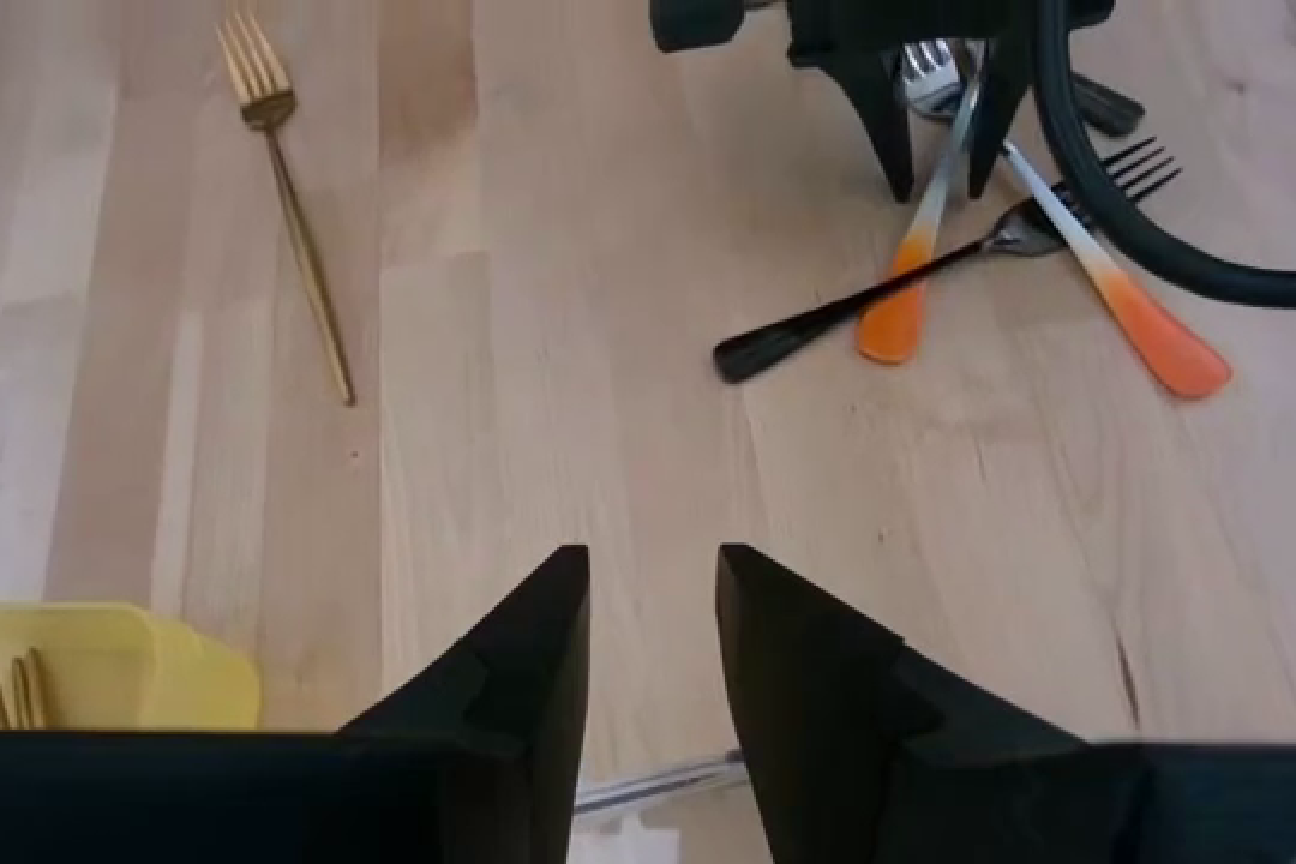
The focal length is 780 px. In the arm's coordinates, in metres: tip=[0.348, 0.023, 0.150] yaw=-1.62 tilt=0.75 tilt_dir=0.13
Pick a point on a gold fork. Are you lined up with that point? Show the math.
Gold fork: at (260, 75)
Where the gripper would land if lowered vertically: (690, 680)
Offset right in the image: about -0.193 m
Offset up in the image: about 0.288 m
Image right, in the arm's axes = (cos(yaw), sin(yaw)) = (cos(-1.62), sin(-1.62)) = (-0.049, -0.999)
Image up, in the arm's axes = (-sin(yaw), cos(yaw)) = (0.999, -0.049)
Move = offset right * image right + offset up * image up = -0.193 * (-0.049, -0.999) + 0.288 * (0.999, -0.049) = (0.297, 0.179) m
Target = tip + move = (0.348, 0.023) + (0.297, 0.179) = (0.645, 0.202) m
Distance to move = sqrt(0.297^2 + 0.179^2) = 0.347 m
Lined up (within 0.02 m)? 0.347 >= 0.02, so no
